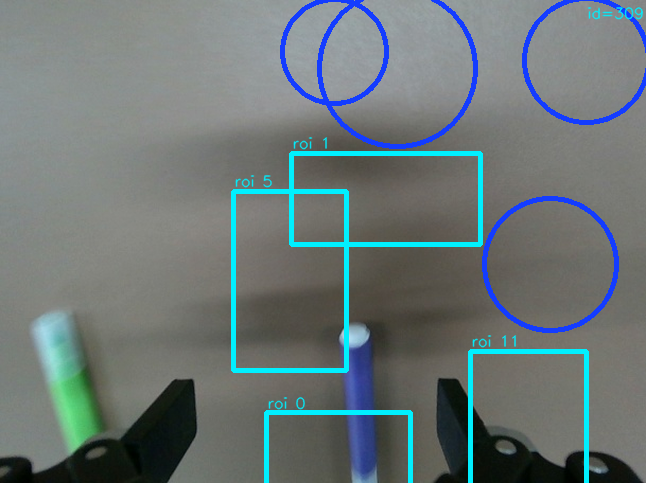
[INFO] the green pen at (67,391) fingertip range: 156 millimeters
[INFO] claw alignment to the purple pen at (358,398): right: 19 millimeters, then down: 28 millimeters
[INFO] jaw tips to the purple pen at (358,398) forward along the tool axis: 47 millimeters
